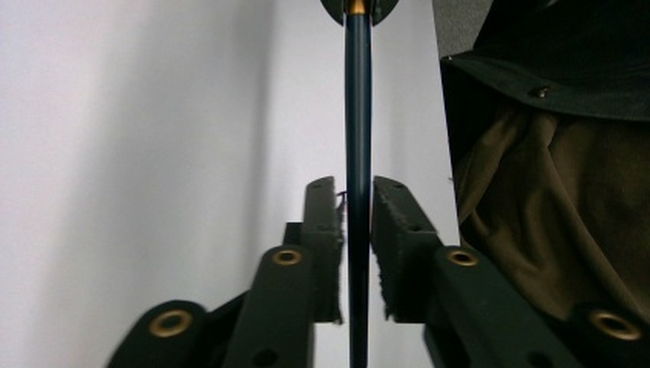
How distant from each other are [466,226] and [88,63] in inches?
12.16

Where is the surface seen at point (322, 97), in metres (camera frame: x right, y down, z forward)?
(-0.002, -0.056, 0.213)

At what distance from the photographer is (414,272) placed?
7.7 cm

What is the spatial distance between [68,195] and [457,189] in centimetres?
28.3

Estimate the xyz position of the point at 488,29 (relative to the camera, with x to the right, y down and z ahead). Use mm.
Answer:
(201, -191, 408)

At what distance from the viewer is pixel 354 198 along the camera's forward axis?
3.85 inches

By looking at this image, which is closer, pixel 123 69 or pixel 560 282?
pixel 123 69

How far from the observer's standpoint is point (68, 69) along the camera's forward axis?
7.87 inches

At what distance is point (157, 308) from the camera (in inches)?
2.42

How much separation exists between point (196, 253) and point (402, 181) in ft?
0.408

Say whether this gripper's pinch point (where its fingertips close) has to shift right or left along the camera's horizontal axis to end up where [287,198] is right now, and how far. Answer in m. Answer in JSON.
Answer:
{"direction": "left", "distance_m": 0.031}

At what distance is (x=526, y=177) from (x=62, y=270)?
1.050 ft

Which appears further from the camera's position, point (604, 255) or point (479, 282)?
point (604, 255)

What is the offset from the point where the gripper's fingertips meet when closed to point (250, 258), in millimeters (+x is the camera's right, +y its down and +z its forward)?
(-50, 33, 66)

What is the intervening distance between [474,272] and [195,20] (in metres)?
0.230

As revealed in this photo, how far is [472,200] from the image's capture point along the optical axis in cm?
28.7

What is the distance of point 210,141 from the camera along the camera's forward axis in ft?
0.644

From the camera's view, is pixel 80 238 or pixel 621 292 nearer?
pixel 80 238

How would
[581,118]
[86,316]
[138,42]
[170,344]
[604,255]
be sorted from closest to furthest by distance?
[170,344] → [86,316] → [138,42] → [604,255] → [581,118]

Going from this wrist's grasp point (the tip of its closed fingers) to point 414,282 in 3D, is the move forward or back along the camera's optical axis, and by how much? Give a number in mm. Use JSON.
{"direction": "back", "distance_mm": 35}

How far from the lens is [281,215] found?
7.42 inches

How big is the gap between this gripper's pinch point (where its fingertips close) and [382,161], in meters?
0.097

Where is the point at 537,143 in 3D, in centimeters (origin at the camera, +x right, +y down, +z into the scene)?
(17.7, -3.4, 27.5)

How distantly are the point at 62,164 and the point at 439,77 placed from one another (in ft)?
0.779

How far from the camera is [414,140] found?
0.695 ft

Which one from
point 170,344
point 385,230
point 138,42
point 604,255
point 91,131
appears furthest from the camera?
point 604,255

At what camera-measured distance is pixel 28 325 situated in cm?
15.9
